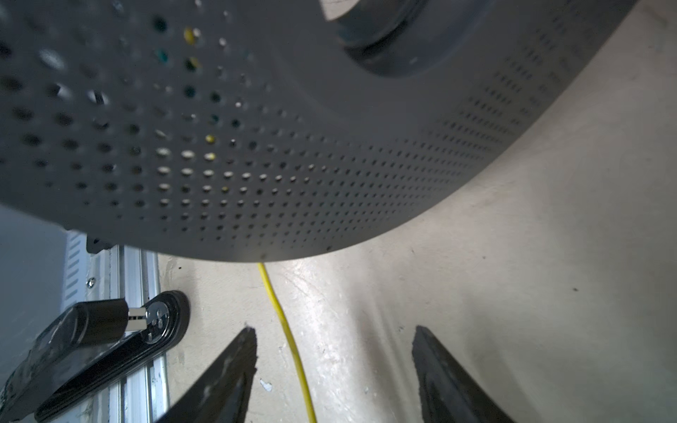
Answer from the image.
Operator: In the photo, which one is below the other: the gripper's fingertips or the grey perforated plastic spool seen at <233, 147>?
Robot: the gripper's fingertips
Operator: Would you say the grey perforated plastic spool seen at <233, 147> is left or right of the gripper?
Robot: left
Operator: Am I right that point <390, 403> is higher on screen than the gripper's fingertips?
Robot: no
